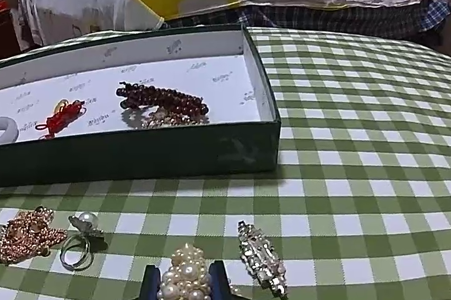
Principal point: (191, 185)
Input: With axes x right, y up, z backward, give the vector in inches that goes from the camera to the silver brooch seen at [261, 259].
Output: (1.3, -1.1, -5.6)
